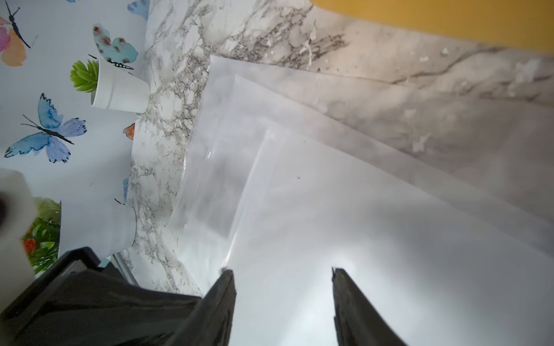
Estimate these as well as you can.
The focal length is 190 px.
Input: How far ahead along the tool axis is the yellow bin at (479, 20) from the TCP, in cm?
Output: 6.4 cm
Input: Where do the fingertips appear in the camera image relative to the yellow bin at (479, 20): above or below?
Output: Below
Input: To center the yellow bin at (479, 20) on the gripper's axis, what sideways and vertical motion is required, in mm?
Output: Right: 106 mm, up: 109 mm
